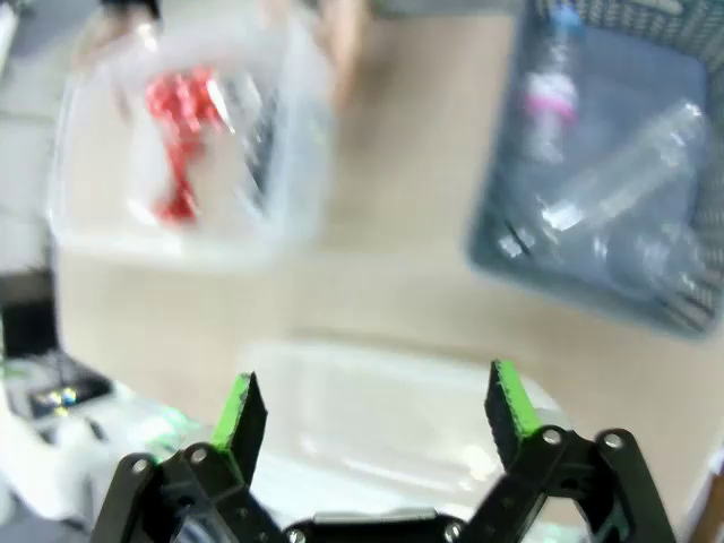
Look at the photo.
Along the optical axis, the spot at pixel <45, 136> is offset behind the spot at pixel <25, 282> by 40.8 cm.
The spot at pixel <500, 103> and the spot at pixel <497, 301> are 21.0 cm apart.
The Euclidean distance from the spot at pixel <539, 76> to the spot at pixel <682, 417> measures 40.9 cm.
As far as I can tell, the spot at pixel <663, 199> is 33.7 cm from the camera.
In camera coordinates, the spot at pixel <497, 301> has a depth of 41.6 cm.
Measured from the camera, the spot at pixel <539, 76> is 37.1 cm away.
The spot at pixel <500, 103> appears at a camera distance of 39.1 cm.
